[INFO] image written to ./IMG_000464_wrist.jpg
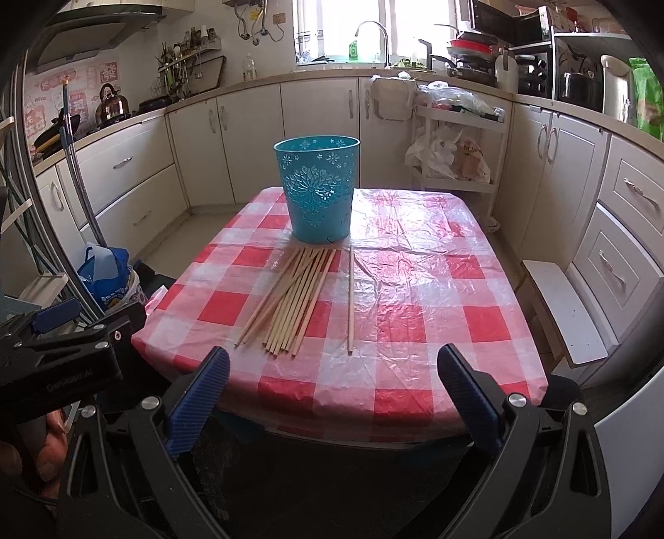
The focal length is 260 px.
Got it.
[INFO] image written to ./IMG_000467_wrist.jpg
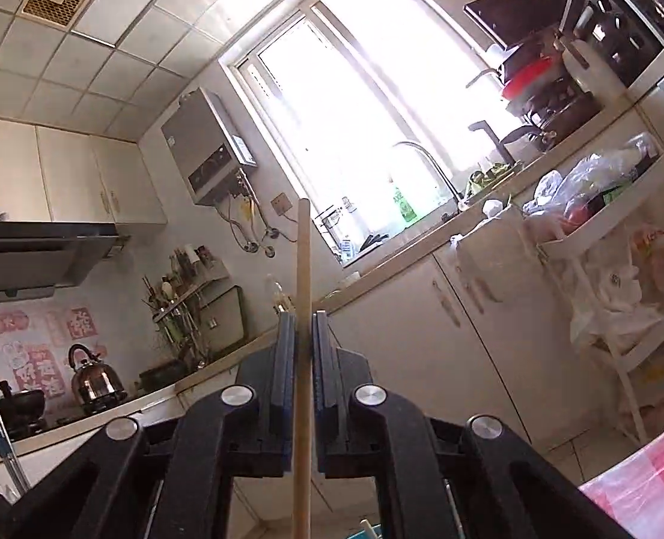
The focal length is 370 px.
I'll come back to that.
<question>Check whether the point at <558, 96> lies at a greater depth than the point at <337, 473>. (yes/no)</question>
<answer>yes</answer>
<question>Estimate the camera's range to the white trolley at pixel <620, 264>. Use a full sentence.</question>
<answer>The range from the camera to the white trolley at pixel <620, 264> is 58.0cm.</answer>
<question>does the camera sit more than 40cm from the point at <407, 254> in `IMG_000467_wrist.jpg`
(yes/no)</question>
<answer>yes</answer>
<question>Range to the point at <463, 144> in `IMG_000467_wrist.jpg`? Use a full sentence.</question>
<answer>Along the camera's viewing axis, the point at <463, 144> in `IMG_000467_wrist.jpg` is 146.2cm out.</answer>
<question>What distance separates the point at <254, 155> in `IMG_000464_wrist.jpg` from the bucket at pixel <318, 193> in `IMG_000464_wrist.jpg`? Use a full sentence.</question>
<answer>Measured in 3D, the distance from the point at <254, 155> in `IMG_000464_wrist.jpg` to the bucket at pixel <318, 193> in `IMG_000464_wrist.jpg` is 108.0cm.</answer>
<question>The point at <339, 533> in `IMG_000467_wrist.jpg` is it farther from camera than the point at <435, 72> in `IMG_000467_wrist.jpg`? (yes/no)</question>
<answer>no</answer>
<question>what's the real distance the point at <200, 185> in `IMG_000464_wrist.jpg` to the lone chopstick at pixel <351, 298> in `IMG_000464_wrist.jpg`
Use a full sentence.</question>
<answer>Going straight from the point at <200, 185> in `IMG_000464_wrist.jpg` to the lone chopstick at pixel <351, 298> in `IMG_000464_wrist.jpg` covers 146.8cm.</answer>
